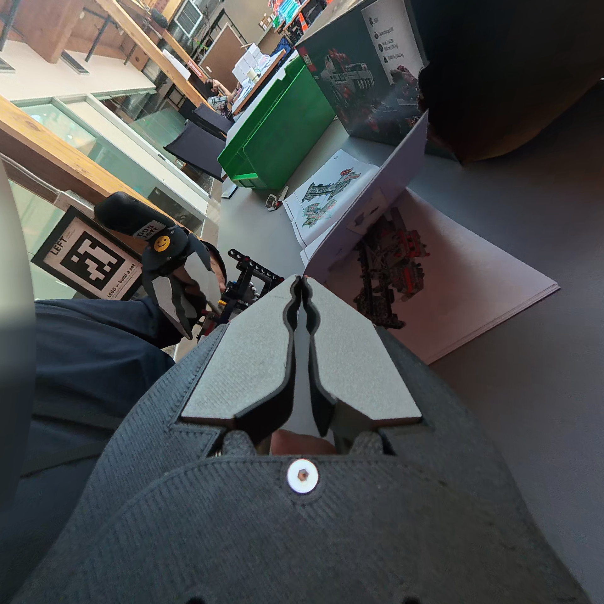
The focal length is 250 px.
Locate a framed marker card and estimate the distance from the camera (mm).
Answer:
[88,258], 884 mm

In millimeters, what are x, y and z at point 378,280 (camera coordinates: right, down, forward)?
(70, -19, 232)

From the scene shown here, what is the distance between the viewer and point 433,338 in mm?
175

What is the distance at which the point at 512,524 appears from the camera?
0.047 meters

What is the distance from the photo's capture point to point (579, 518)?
0.102m

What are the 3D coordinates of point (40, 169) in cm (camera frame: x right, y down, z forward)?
(-93.7, -47.6, 90.7)

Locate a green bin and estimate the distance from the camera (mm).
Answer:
(277, 131), 466 mm

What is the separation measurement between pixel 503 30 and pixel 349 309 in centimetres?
21.2

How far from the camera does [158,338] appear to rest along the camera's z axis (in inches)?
18.87

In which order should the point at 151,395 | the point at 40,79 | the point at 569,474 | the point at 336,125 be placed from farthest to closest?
1. the point at 40,79
2. the point at 336,125
3. the point at 569,474
4. the point at 151,395

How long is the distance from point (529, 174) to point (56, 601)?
28.9 cm

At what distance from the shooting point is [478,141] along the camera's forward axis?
0.726 feet

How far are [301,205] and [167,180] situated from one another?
5.112m

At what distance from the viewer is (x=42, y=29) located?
11.807 feet

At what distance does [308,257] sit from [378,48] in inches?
7.65

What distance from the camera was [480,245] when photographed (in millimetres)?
186

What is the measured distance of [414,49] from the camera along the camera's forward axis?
0.182 meters

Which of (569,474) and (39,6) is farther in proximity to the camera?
(39,6)

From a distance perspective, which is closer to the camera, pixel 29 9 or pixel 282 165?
pixel 282 165
